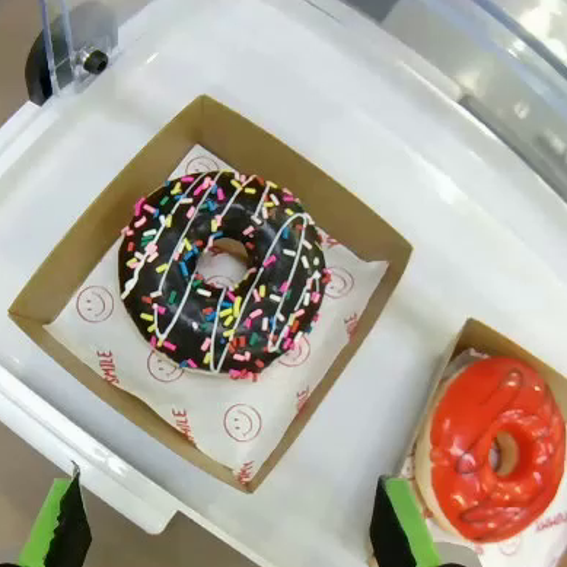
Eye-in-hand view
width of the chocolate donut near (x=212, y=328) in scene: 89 mm
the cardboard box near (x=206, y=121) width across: 133 mm
